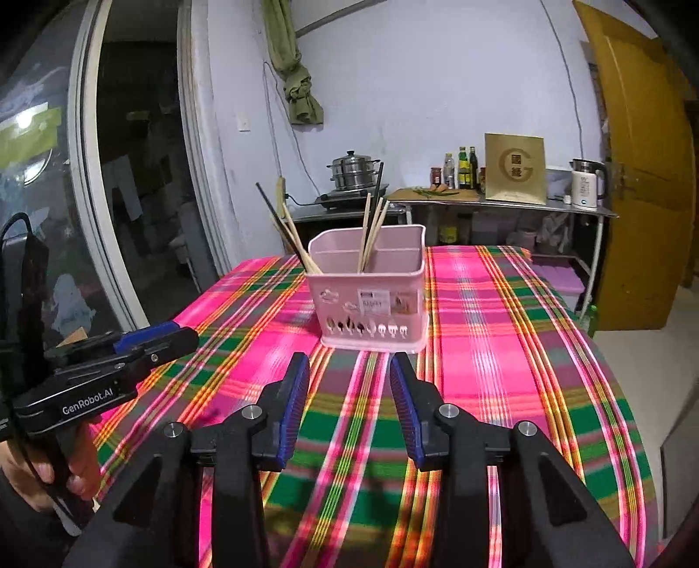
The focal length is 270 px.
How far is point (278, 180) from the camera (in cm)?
139.2
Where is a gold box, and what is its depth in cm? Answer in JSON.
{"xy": [515, 160], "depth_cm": 88.6}
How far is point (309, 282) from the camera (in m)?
0.336
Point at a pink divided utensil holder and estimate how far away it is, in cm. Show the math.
Pixel: (375, 310)
Edges: (311, 292), (424, 288)
Size in the image = √((424 − 311)² + (292 − 288)²) = 113 px
Actual size ≈ 14.0 cm
Depth = focal length × actual size ÷ size in the image = 270 × 14.0 ÷ 113 = 33.5 cm
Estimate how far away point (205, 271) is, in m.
1.871
